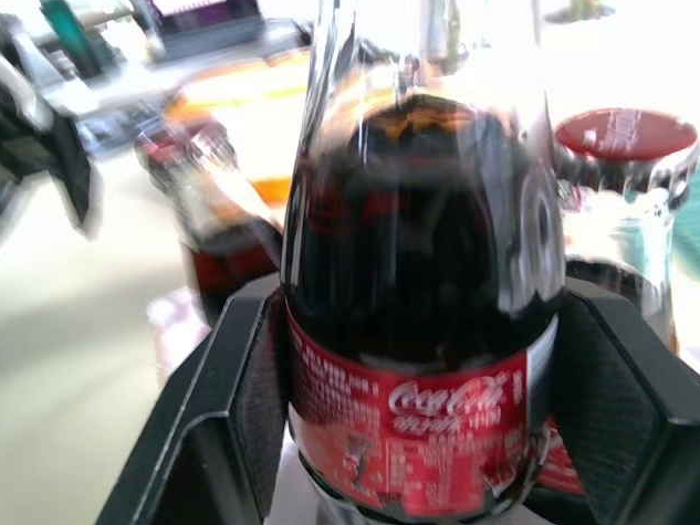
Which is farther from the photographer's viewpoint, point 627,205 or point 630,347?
point 627,205

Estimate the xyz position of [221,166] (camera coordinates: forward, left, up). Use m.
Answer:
(0.146, 0.043, 0.032)

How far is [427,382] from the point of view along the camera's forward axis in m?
0.063

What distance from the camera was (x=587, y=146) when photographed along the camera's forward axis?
95 millimetres

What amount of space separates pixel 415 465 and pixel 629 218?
74 mm

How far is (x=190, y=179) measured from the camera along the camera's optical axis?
14.2 centimetres

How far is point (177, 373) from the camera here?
62 millimetres

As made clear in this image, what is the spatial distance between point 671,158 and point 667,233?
0.90 inches

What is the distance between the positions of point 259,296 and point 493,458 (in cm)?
4.7

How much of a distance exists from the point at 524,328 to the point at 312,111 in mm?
49

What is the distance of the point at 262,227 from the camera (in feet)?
0.515

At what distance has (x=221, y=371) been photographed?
61mm

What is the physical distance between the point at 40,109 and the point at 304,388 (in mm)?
233

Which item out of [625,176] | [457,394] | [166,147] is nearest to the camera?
[457,394]

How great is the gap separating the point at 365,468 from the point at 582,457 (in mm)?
36

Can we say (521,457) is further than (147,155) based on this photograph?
No

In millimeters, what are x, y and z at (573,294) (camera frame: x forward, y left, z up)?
(76, -39, -6)

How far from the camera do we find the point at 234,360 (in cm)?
6.2

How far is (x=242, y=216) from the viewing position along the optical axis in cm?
15.3

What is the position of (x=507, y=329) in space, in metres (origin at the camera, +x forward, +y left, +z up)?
(0.065, -0.023, -0.010)

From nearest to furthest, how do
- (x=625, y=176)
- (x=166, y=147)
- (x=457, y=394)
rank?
(x=457, y=394) < (x=625, y=176) < (x=166, y=147)

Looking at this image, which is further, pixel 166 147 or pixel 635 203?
pixel 166 147

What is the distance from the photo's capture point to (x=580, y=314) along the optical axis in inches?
2.86
